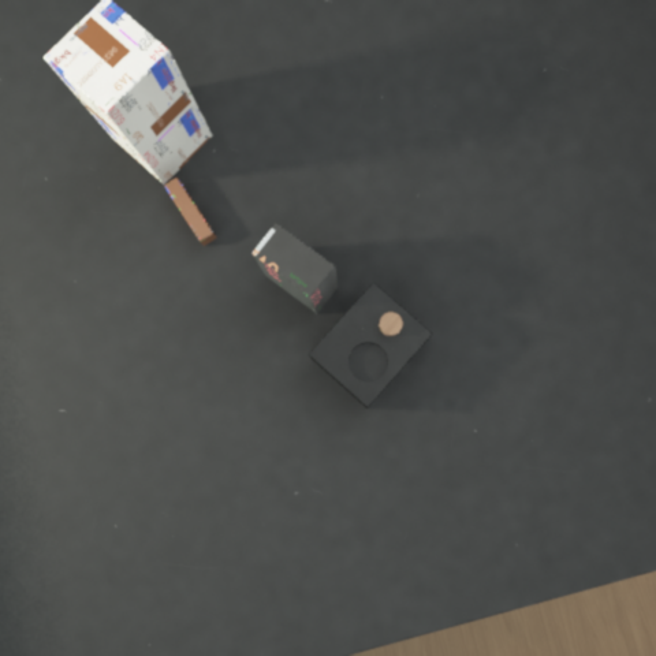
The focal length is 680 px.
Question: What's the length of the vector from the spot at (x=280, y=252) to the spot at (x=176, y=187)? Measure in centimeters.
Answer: 13

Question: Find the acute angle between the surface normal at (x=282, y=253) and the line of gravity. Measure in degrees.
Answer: 0

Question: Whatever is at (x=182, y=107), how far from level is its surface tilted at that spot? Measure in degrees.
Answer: 90

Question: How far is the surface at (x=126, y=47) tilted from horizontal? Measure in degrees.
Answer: 0

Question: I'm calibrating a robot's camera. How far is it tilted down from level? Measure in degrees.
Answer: 81

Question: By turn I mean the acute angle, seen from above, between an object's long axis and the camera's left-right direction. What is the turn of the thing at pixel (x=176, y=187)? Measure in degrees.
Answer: 57

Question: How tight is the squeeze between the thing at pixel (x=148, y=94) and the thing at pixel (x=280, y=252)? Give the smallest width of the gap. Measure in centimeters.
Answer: 11

